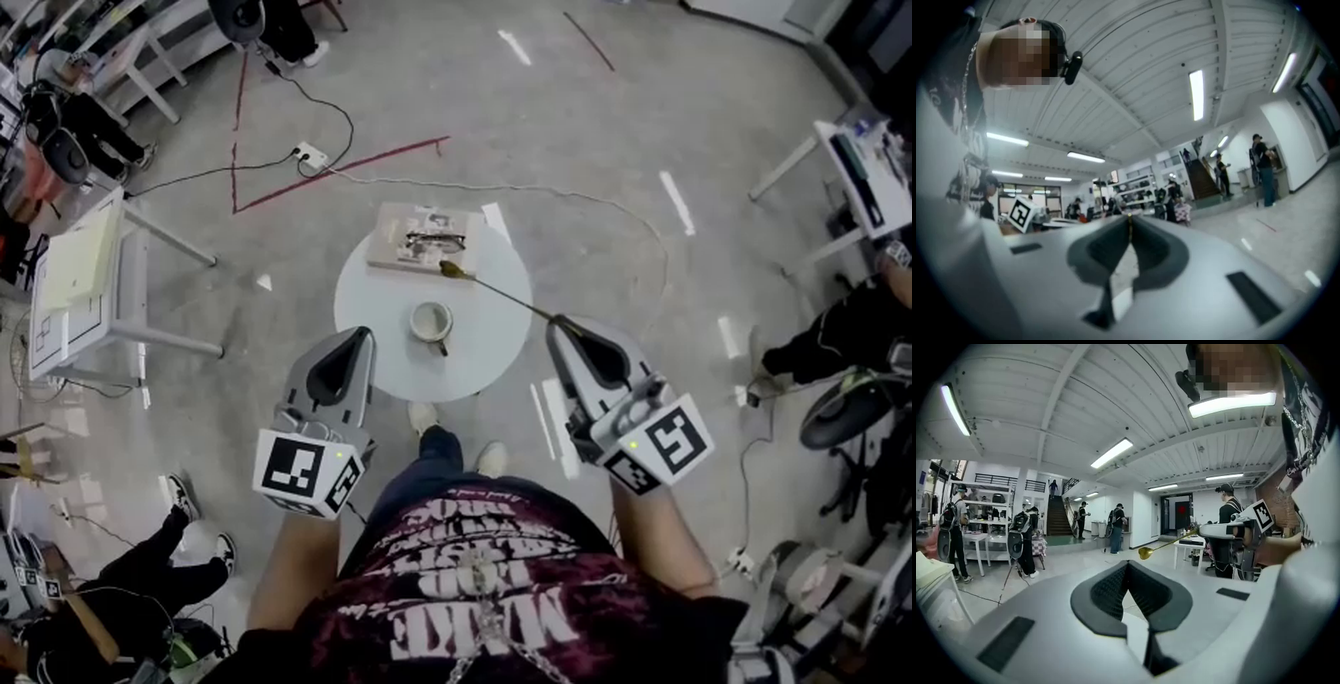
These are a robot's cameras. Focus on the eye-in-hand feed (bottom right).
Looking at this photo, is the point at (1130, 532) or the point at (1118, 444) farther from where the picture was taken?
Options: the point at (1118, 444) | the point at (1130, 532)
the point at (1130, 532)
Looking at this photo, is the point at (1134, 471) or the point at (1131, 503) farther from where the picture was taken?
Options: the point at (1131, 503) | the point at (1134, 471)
the point at (1131, 503)
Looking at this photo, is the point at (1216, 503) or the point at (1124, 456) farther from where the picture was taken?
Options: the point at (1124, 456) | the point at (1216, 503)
the point at (1216, 503)
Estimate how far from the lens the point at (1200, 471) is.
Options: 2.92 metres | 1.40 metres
2.92 metres
